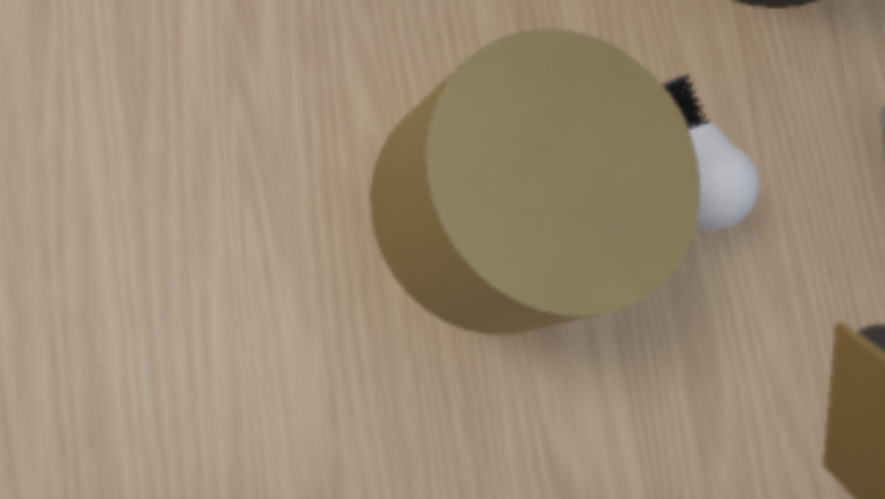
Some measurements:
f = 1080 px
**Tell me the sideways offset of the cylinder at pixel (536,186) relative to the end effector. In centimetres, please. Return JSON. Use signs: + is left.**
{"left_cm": -4.1}

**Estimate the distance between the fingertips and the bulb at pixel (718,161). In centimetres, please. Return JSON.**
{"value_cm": 14.9}

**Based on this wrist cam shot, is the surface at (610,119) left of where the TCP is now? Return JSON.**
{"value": false}

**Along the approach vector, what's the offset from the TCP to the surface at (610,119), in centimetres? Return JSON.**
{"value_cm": 9.9}

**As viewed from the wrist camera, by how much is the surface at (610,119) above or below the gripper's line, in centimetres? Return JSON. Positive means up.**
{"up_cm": 1.5}

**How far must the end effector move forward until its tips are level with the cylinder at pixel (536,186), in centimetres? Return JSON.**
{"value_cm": 8.9}

